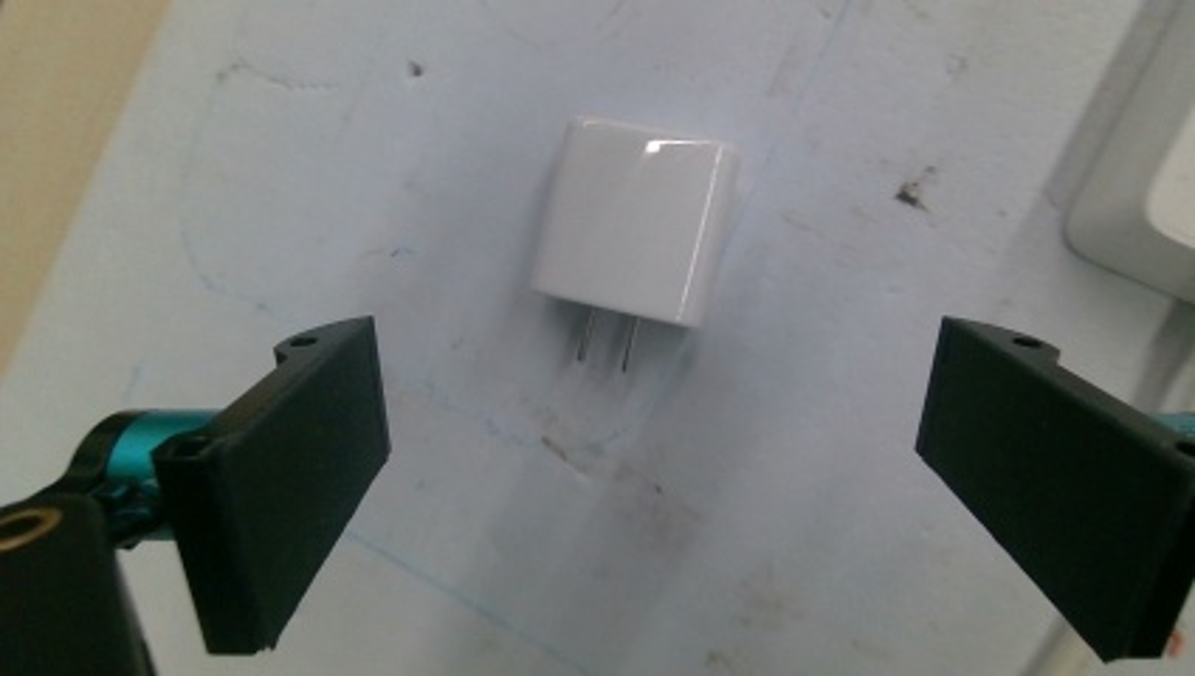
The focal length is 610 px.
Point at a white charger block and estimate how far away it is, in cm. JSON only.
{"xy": [635, 218], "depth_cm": 16.3}
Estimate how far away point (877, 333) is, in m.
0.17
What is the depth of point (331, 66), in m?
0.20
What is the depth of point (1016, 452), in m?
0.08
